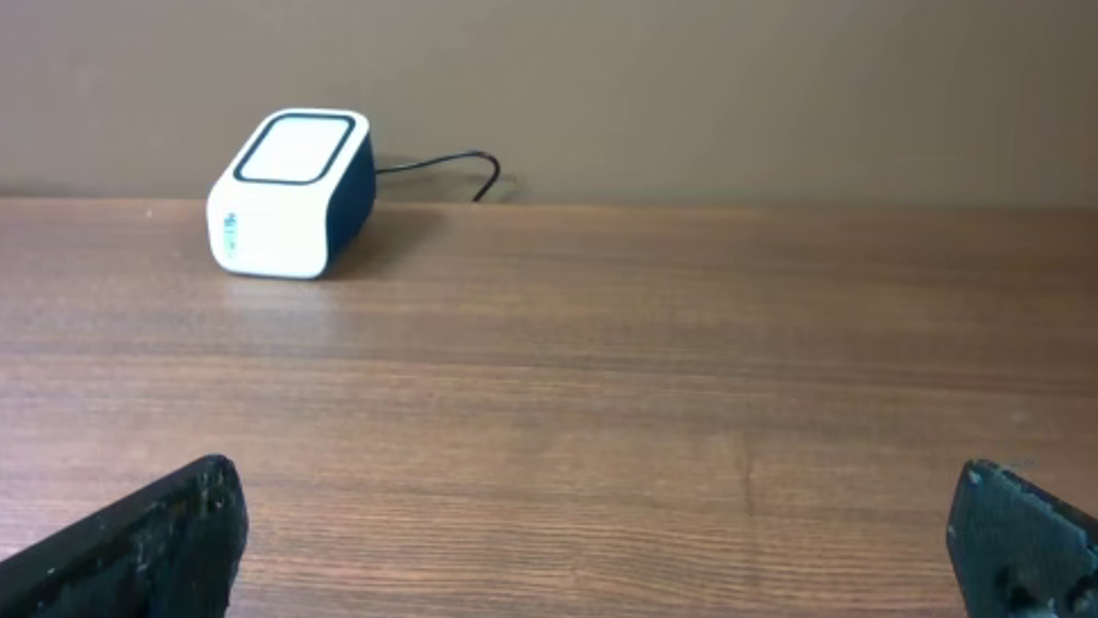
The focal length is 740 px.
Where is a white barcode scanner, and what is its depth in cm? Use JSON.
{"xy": [290, 202], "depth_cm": 49.9}
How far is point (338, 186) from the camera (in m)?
0.514
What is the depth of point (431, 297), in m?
0.497
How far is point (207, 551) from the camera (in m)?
0.086
